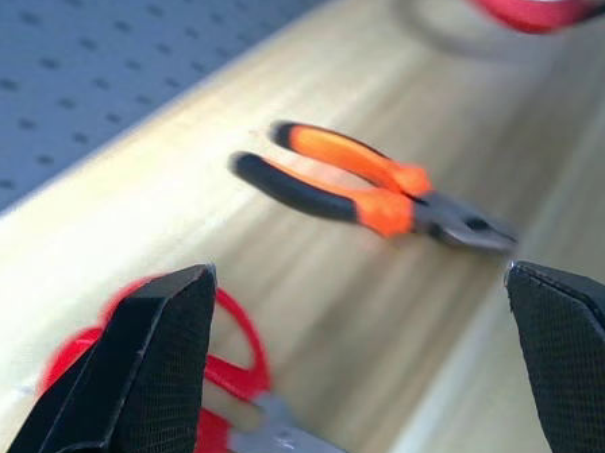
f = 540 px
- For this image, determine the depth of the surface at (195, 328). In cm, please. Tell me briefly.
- Around 9.6 cm.
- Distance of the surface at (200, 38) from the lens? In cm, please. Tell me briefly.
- 35.8 cm from the camera.
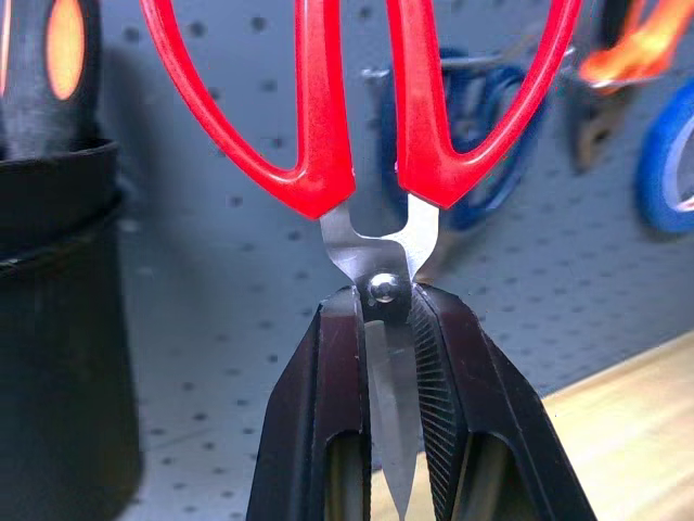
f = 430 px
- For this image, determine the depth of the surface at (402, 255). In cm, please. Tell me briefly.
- Around 10.2 cm.
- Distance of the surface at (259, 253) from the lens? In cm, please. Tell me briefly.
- 22.7 cm from the camera.
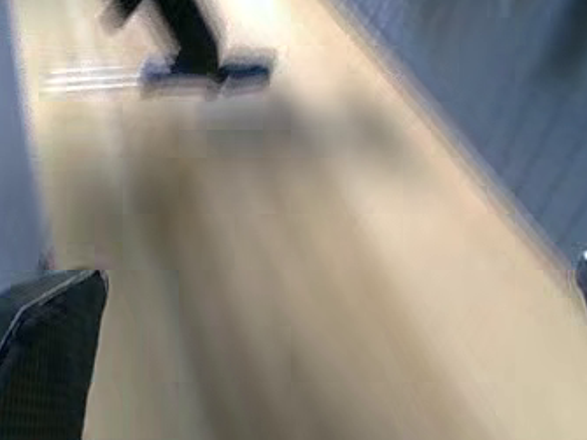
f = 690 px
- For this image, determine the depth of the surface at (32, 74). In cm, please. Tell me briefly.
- Around 49.6 cm.
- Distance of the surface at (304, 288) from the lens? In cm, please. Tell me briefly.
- 38.0 cm from the camera.
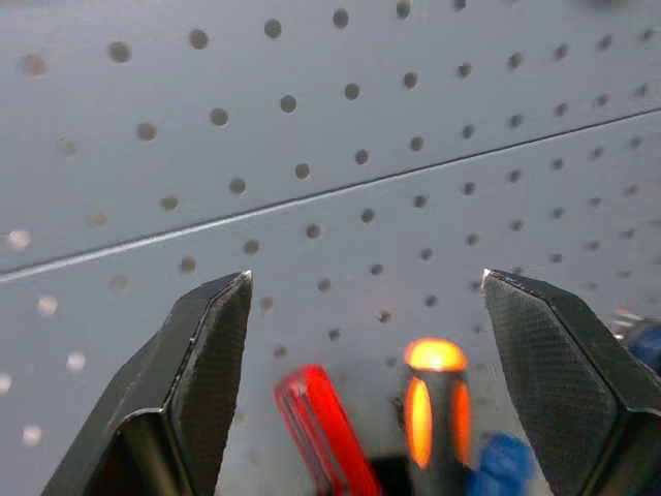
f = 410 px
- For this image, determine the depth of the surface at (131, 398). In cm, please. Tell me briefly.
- Around 6.1 cm.
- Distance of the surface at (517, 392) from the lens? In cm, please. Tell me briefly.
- 8.8 cm from the camera.
